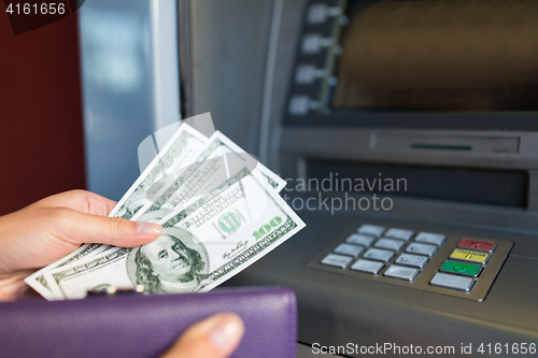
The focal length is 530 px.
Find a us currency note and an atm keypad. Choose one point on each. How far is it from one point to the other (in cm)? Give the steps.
Us currency note: at (192, 244), depth ≈ 36.9 cm
Atm keypad: at (416, 258), depth ≈ 34.8 cm
Difference in the image plane ≈ 15.0 cm
Depth difference = 36.9 - 34.8 = 2.1 cm
Total distance = sqrt(difference in the image plane^2 + depth difference^2) = sqrt(15.0^2 + 2.1^2) = 15.1 cm
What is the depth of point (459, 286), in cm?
31.1
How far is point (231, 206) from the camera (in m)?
0.380
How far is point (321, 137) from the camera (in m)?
0.479
